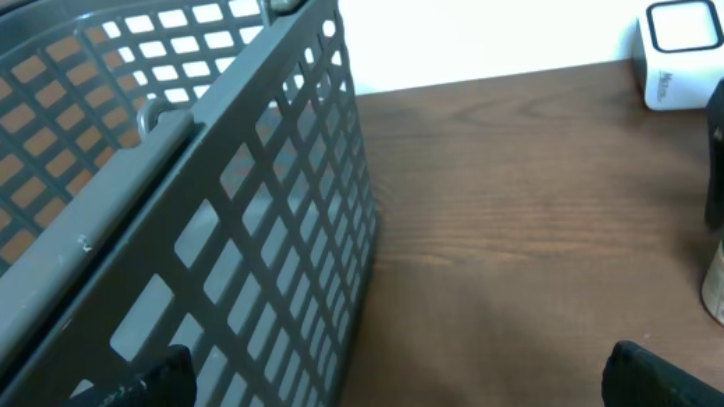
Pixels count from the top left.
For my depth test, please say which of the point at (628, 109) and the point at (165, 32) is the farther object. The point at (628, 109).
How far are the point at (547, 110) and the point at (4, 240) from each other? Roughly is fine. ~559 mm.
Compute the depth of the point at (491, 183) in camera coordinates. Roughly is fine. ~488 mm.
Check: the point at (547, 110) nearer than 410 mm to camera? No.
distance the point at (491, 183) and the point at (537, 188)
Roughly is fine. ~50 mm.
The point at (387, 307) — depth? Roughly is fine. ~406 mm.
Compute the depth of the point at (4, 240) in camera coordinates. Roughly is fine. ~360 mm.
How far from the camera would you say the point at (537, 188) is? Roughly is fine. ~463 mm.
